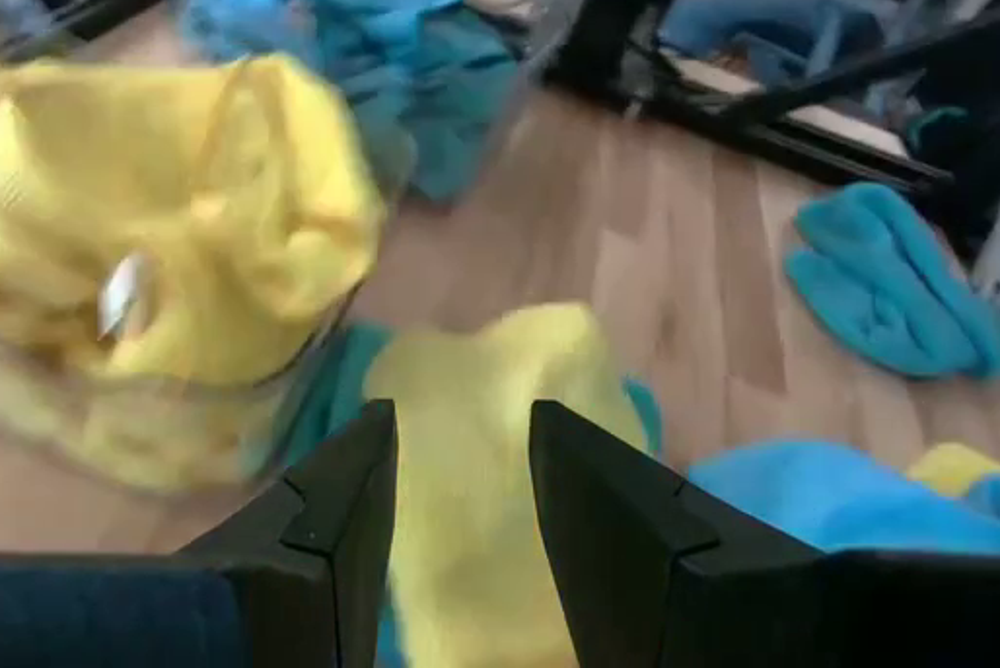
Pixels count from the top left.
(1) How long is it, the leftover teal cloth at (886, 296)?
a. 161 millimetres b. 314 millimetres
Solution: a
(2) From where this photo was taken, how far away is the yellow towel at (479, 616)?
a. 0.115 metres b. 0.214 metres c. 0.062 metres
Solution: b
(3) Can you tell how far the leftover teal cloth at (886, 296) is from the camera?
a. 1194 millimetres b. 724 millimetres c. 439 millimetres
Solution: c
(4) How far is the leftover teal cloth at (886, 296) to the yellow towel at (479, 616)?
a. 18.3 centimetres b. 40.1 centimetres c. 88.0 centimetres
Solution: b
